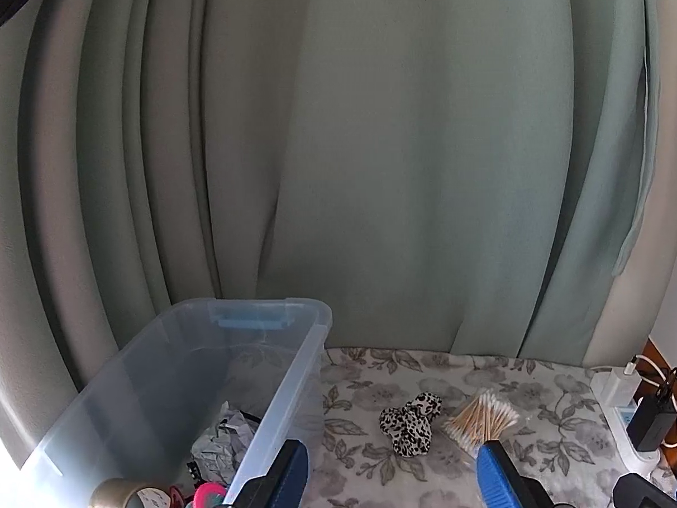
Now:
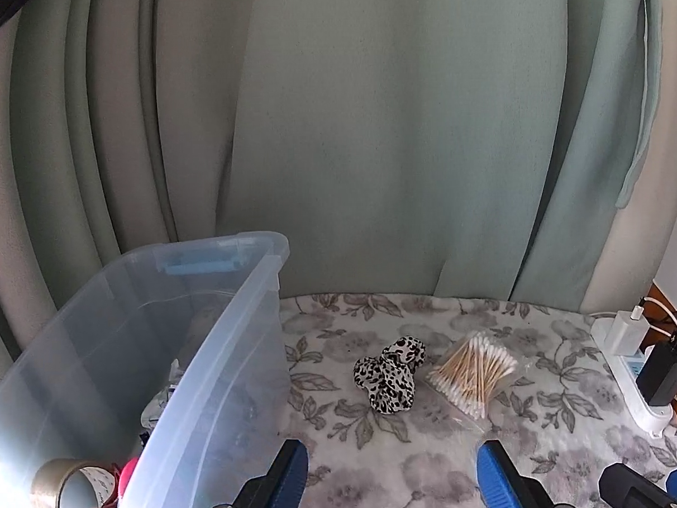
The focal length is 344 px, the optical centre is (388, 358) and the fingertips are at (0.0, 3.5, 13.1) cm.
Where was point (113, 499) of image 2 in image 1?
out of view
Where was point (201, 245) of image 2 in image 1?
[253, 304]
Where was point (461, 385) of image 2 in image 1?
[470, 435]
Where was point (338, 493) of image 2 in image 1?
out of view
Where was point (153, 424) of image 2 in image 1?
[206, 455]
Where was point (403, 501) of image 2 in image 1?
out of view
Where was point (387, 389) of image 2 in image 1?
[408, 436]
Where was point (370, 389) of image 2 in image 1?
[394, 436]
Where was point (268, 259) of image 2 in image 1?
[317, 328]
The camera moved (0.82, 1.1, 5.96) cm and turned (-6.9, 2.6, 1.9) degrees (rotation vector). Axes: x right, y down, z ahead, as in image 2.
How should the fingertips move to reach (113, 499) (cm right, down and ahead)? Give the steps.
Match in image 1: out of view, so can't triangulate
Depth ≈ 18.2 cm
Right of the camera ≈ -21.0 cm
Down from the camera ≈ 10.8 cm
From the fingertips = (right, down, depth) − fingertips = (-21.0, 10.8, 18.2) − (0.0, 3.5, 13.1) = (-21.0, 7.3, 5.1) cm
Between the fingers? no
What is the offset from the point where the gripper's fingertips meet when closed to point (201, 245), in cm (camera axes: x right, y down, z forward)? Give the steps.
Match in image 1: (253, 304)
Lens distortion: too large to triangulate
Depth ≈ 26.5 cm
Right of the camera ≈ -16.9 cm
Down from the camera ≈ -10.2 cm
From the fingertips = (right, down, depth) − fingertips = (-16.9, -10.2, 26.5) − (0.0, 3.5, 13.1) = (-16.9, -13.7, 13.4) cm
Between the fingers? no
